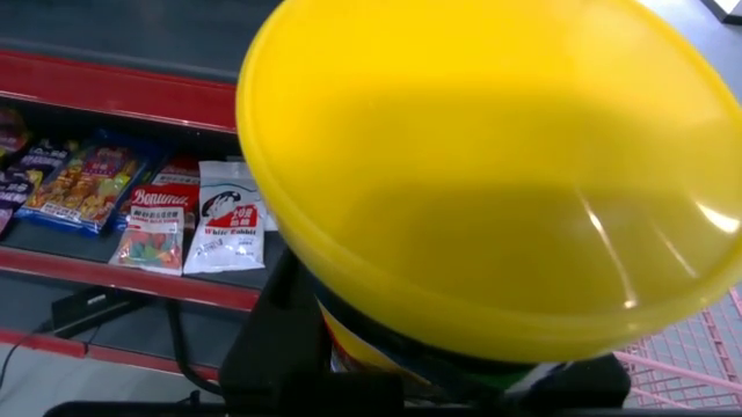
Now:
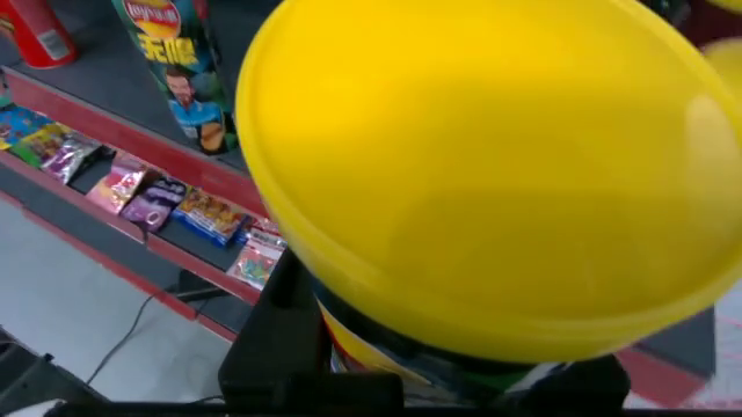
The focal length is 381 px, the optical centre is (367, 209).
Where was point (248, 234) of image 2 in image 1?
[128, 216]
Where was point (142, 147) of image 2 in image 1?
out of view
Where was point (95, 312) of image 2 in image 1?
out of view
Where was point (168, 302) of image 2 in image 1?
[44, 346]
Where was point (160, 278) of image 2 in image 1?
[24, 320]
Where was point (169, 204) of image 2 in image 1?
[10, 206]
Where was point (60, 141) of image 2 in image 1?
out of view
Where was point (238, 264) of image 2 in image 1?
[121, 250]
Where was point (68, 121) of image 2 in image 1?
out of view
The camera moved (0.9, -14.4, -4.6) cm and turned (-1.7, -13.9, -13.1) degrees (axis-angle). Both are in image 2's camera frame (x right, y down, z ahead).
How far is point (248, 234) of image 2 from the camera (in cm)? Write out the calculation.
Same point in image 1: (128, 216)
Lens distortion: small
Without the rotation = (128, 216) rotated by (1.7, 13.9, 13.1) degrees = (246, 166)
Parallax in y = 166 − 234 = -68 px
Pixels from centre = 166 − 209 = -43 px
Depth = (focal length × move down − pixels from centre × move ahead) ÷ parallax = (381 × (-14.4) − (-43) × (-4.6)) ÷ (-68) = (-5486.4 − 197.8) ÷ (-68) = -5684.2 ÷ (-68) = 83.6 cm
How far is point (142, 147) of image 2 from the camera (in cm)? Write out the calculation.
Same point in image 1: out of view, so can't triangulate
Depth by eye ≈ 46.3 cm
